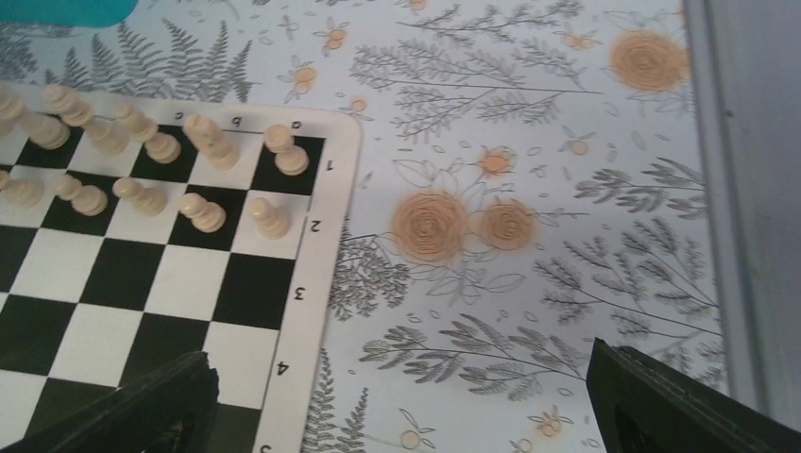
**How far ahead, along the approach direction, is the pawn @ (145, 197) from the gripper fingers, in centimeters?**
around 12.8 cm

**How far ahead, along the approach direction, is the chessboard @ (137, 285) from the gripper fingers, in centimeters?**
around 10.5 cm

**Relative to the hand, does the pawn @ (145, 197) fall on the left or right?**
left

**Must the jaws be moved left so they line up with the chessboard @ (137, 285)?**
yes

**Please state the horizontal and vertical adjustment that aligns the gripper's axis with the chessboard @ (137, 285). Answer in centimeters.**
left: 14.6 cm and down: 4.7 cm

